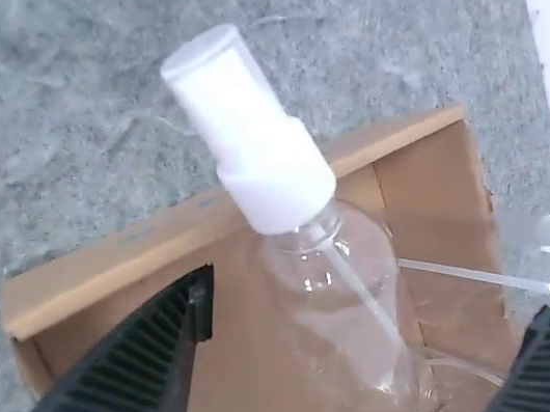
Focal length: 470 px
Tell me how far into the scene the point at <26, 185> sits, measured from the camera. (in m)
0.147 meters
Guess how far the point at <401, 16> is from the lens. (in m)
0.225 meters
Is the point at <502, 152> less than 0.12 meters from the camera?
no
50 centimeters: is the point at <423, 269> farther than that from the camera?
no
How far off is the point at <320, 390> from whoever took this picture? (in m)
0.206 meters
